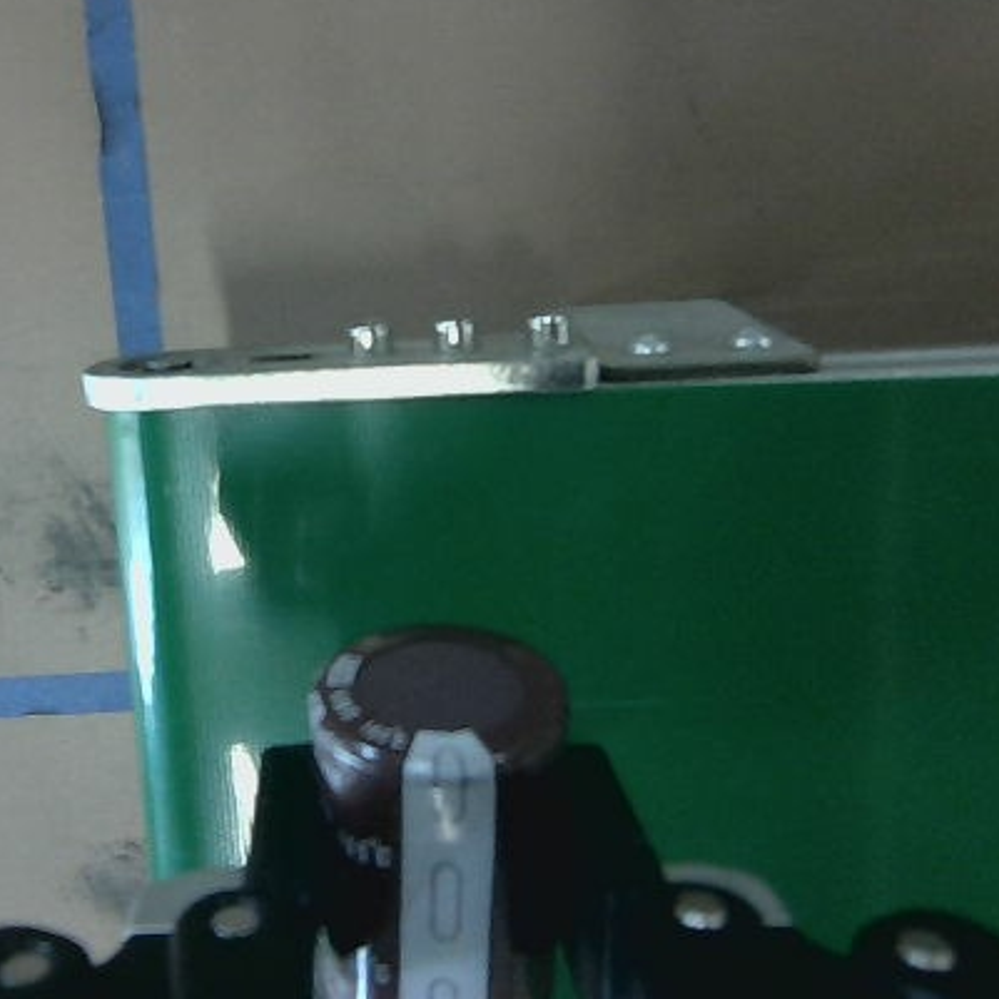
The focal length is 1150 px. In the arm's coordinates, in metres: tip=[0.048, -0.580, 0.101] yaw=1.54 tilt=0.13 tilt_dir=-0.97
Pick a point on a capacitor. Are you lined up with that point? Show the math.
Capacitor: at (434, 731)
Going straight down, the gripper lands at: (429, 818)
Gap right in the picture ≈ 0.000 m
Gap up in the picture ≈ 0.021 m
Picture right, in the arm's axes = (cos(yaw), sin(yaw)) = (cos(1.54), sin(1.54)) = (0.031, 1.000)
Picture up, in the arm's axes = (-sin(yaw), cos(yaw)) = (-1.000, 0.031)
Move = gap right × picture right + gap up × picture up = 0.000 × (0.031, 1.000) + 0.021 × (-1.000, 0.031) = (-0.021, 0.001) m
Goal = tip + move = (0.048, -0.580) + (-0.021, 0.001) = (0.027, -0.579) m
Distance to move = √((-0.021)² + 0.001²) = 0.021 m
Lined up (within 0.02 m)? 0.021 ≥ 0.02, so no
